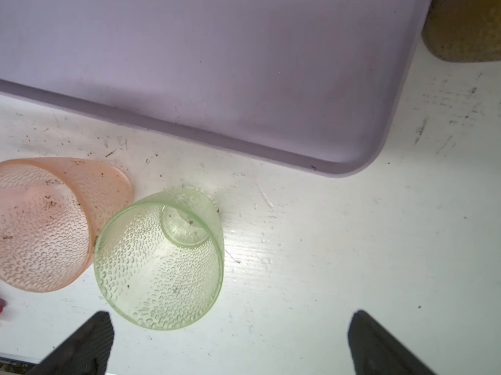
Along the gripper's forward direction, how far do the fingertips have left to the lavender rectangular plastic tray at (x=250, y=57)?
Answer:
About 14.1 centimetres.
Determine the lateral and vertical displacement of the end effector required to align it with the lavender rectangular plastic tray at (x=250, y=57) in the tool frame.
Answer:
Right: 1.7 centimetres; up: 7.9 centimetres.
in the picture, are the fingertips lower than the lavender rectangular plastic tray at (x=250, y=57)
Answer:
Yes.
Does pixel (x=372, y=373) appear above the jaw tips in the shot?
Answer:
No.
